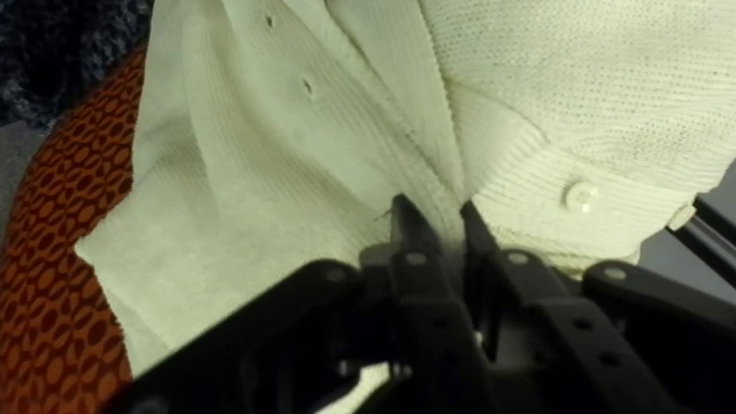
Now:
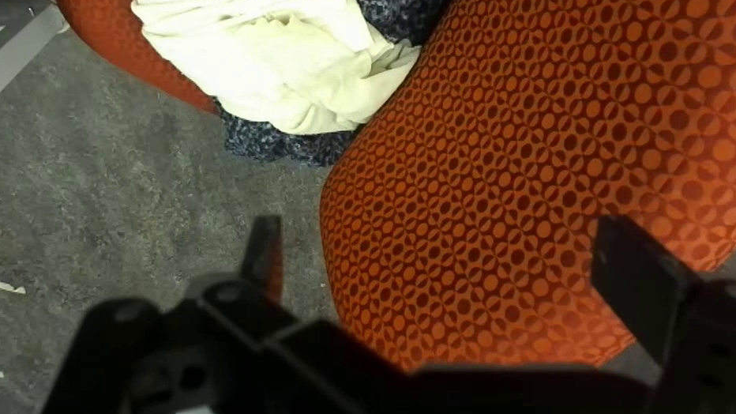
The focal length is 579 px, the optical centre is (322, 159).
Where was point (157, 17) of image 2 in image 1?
out of view
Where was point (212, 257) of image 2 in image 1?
out of view
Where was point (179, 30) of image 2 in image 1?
out of view
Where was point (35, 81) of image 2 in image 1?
out of view
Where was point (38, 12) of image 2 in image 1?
out of view
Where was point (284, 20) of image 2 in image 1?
out of view
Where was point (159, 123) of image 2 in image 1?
out of view
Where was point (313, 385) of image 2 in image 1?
on the gripper
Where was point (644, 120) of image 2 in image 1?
hidden
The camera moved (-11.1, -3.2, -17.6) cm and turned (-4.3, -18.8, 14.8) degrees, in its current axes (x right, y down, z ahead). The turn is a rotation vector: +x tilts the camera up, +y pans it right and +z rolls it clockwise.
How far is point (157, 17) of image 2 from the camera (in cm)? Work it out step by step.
Match in image 1: out of view, so can't triangulate
Depth ≈ 62.1 cm
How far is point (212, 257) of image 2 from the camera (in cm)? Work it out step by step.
Match in image 1: out of view, so can't triangulate
Depth ≈ 167.7 cm
